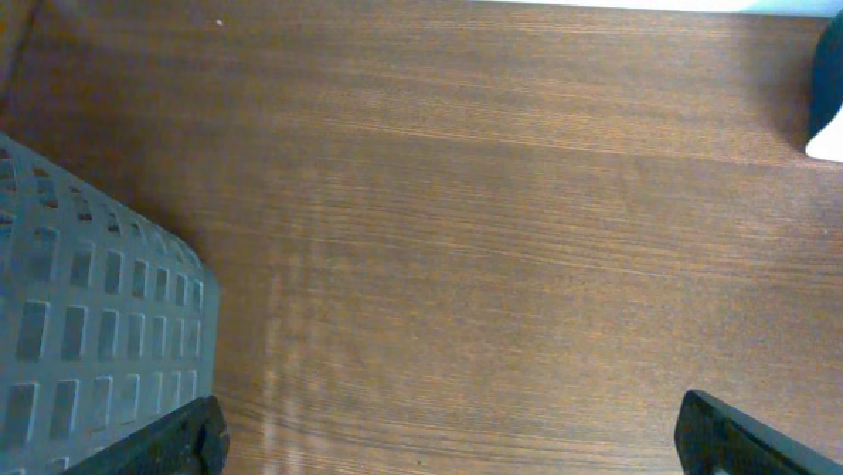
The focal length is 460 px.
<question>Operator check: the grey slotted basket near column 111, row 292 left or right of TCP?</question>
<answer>Left, I think.</answer>
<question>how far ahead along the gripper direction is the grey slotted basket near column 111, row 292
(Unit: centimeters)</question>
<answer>15.4 cm more.</answer>
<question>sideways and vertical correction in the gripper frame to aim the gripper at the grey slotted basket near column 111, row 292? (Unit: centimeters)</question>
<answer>Go 19.7 cm to the left and 6.1 cm down.</answer>
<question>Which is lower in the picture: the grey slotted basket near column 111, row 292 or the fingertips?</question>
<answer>The fingertips are lower in the picture.</answer>
